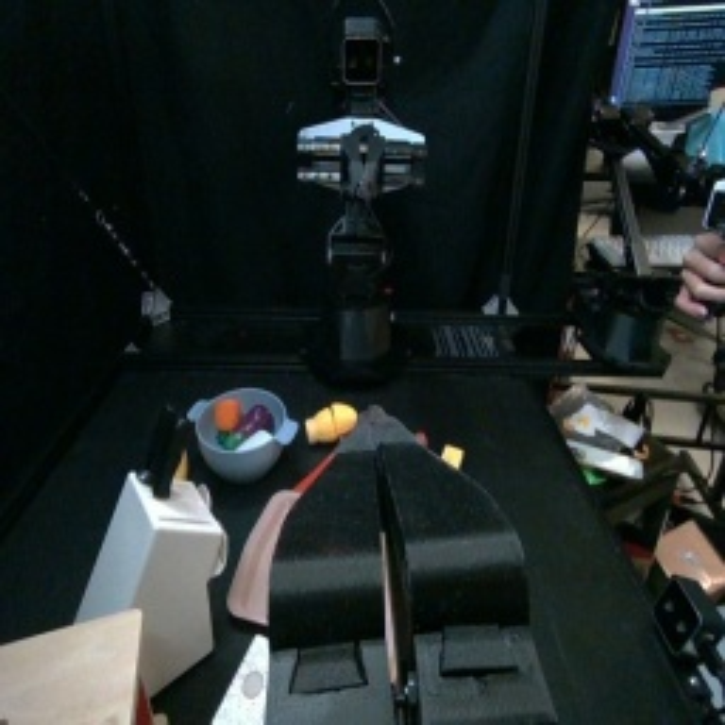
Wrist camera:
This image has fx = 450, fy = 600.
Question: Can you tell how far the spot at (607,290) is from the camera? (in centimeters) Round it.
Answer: 81

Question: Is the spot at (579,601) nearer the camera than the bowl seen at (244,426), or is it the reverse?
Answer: spot at (579,601)

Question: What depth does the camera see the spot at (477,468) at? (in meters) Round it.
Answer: 0.61

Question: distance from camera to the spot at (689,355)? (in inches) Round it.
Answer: 90

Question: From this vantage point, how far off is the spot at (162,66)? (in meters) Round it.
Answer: 0.85

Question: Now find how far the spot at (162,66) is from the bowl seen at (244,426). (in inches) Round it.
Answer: 23

